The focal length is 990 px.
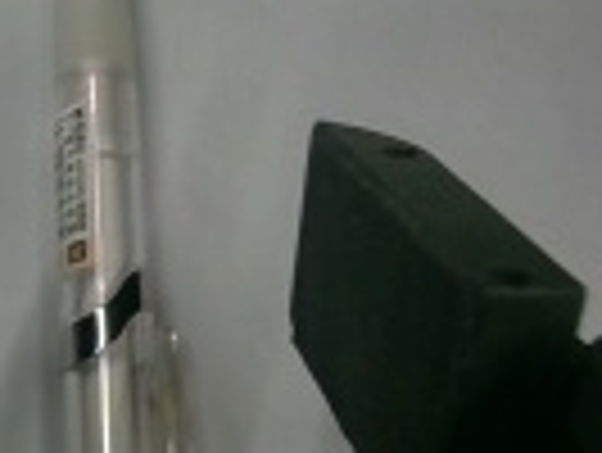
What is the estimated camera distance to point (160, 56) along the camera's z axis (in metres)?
0.148

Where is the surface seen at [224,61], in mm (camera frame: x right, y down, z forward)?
(-12, -25, 150)

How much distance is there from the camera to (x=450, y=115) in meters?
0.155

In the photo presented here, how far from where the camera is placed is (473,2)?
6.51 inches

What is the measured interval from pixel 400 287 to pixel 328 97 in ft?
0.225

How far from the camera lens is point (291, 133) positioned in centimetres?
14.7

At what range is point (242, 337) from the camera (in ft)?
0.430

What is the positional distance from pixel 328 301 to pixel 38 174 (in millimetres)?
53

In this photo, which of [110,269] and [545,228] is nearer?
[110,269]

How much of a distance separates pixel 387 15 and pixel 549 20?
2.5 centimetres

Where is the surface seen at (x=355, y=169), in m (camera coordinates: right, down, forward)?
(0.004, -0.005, 0.096)

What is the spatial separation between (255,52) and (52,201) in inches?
1.58

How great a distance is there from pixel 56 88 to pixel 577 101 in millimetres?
77

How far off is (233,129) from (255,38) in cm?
1.7

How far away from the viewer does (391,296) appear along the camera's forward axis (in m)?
0.089

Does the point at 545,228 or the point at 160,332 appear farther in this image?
the point at 545,228

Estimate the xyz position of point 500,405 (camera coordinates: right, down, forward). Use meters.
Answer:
(0.015, 0.014, 0.082)

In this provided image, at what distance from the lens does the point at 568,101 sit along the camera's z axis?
0.526 ft

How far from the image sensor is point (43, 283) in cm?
12.8

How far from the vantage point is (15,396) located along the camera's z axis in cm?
12.0
